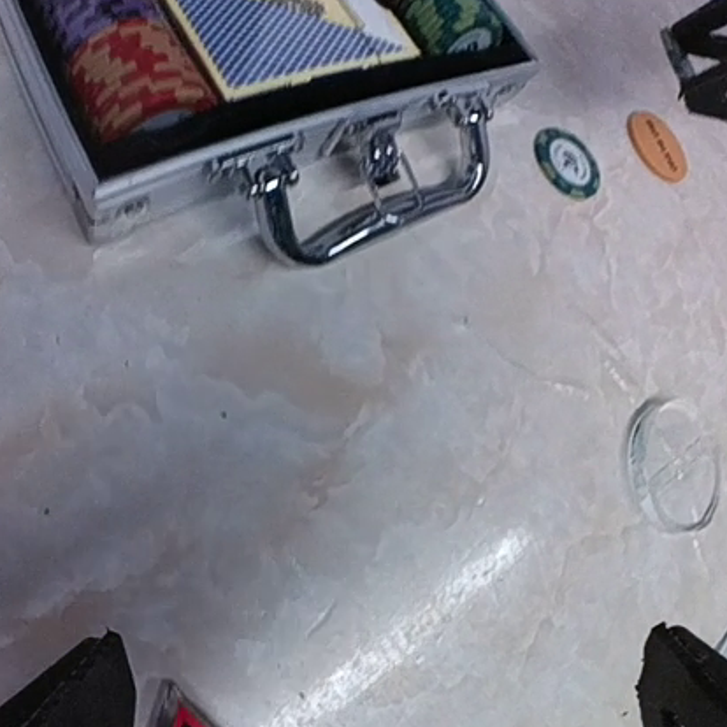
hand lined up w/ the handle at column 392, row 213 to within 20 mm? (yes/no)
No.
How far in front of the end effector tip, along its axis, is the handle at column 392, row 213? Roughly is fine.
Roughly 6 in.
